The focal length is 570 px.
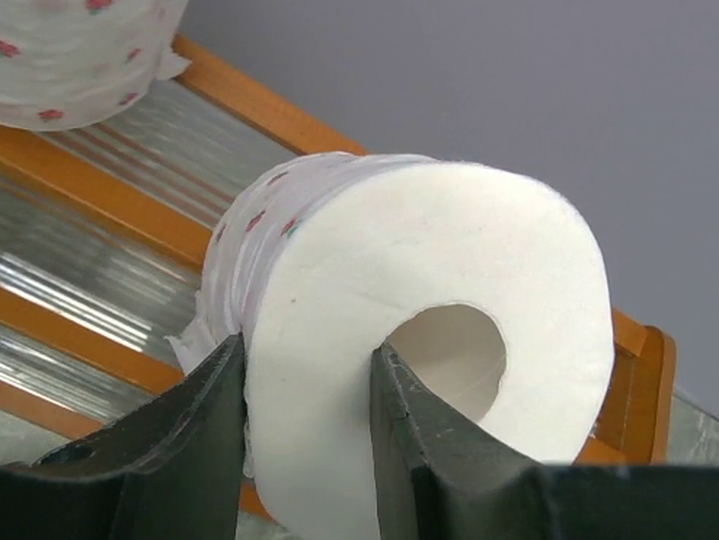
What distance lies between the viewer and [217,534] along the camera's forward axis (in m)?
0.097

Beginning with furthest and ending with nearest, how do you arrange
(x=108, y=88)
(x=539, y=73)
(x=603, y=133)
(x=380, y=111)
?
(x=380, y=111), (x=603, y=133), (x=539, y=73), (x=108, y=88)

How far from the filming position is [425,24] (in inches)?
16.18

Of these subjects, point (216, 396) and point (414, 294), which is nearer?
point (216, 396)

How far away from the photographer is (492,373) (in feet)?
0.502

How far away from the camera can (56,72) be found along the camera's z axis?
0.666ft

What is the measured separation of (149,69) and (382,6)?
220mm

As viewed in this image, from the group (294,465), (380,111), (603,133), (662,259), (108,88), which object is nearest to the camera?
(294,465)

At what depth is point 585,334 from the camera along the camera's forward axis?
157mm

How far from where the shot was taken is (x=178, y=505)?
7.4cm

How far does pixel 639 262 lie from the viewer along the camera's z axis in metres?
0.578

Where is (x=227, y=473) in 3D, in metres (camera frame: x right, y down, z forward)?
(-0.025, 0.039, 0.106)

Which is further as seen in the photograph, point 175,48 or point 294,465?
point 175,48

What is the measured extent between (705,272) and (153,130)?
1.699 ft

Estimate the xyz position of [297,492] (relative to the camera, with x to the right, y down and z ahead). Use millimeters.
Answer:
(-15, 54, 137)

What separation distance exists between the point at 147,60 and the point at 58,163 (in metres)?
0.059

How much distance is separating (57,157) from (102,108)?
29 millimetres

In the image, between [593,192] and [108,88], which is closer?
[108,88]

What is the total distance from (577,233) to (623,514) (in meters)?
0.126

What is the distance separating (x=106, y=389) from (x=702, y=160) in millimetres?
518

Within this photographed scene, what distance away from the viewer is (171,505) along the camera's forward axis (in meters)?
0.071

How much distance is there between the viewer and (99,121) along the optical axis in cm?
26.7

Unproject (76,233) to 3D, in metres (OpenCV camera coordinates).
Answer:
(-0.259, -0.033, 0.510)
